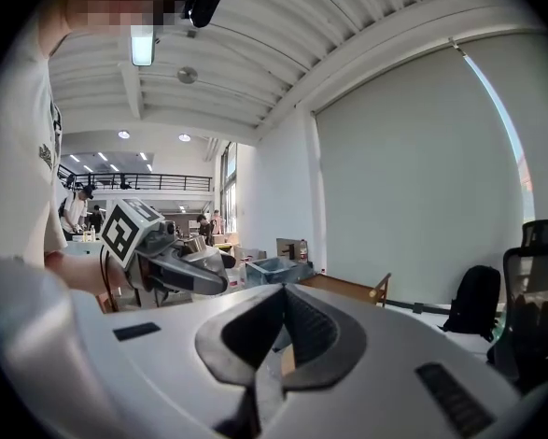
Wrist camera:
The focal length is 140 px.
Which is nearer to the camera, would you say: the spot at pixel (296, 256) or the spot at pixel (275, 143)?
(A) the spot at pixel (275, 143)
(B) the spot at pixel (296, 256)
(B)
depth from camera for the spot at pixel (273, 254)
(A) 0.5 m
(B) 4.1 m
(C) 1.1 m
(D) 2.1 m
(D)
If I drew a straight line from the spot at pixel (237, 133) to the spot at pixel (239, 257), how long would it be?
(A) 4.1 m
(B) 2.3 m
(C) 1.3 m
(B)
